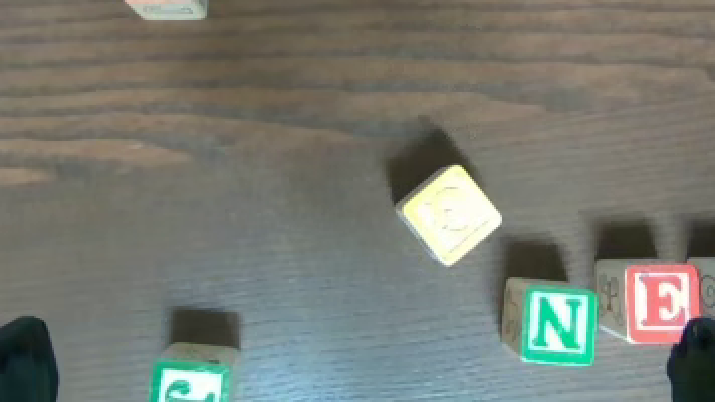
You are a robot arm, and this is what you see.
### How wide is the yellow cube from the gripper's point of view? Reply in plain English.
3.2 cm

